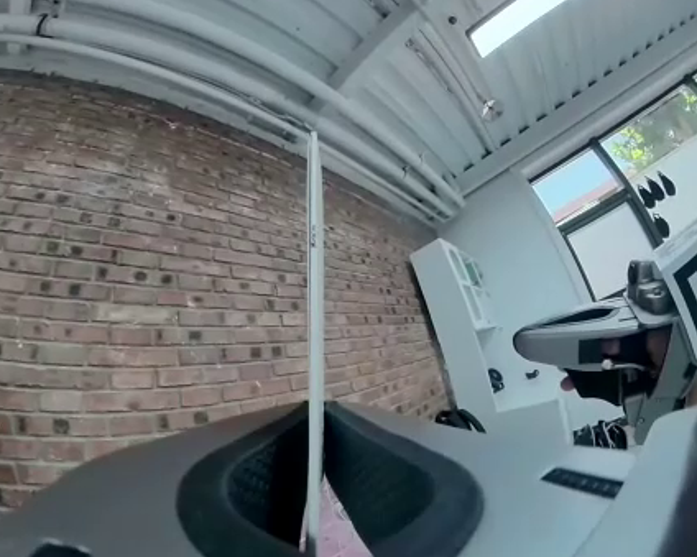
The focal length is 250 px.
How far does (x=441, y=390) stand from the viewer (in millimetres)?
1488

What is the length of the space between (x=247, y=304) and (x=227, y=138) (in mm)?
907

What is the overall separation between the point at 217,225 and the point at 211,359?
497mm

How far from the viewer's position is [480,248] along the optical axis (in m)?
2.428

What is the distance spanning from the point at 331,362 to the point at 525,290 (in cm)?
204.2

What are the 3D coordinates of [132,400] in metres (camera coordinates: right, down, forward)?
(-0.532, 0.311, 0.446)

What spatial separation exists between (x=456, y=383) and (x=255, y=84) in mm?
2022

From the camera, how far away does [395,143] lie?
157.7cm

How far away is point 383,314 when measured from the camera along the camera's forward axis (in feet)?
4.509

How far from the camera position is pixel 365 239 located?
1595 millimetres

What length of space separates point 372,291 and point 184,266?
3.155ft

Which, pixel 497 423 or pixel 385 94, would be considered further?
pixel 385 94

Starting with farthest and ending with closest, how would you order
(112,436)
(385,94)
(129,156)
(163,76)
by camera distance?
(385,94), (163,76), (129,156), (112,436)

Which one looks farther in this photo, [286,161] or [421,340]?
[421,340]

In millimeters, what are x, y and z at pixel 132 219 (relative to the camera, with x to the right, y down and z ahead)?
(-688, -195, 612)

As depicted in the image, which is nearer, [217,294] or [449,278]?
[217,294]

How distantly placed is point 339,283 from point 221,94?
3.639 feet

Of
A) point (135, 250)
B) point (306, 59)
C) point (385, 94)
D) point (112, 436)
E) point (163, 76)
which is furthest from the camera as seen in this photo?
point (385, 94)

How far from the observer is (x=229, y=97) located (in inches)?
38.25

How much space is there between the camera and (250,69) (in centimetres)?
95.6

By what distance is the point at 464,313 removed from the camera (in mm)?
1497

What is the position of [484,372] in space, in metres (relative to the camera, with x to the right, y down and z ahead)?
(0.813, 0.549, 1.357)

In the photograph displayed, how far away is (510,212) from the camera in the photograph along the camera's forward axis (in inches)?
91.06
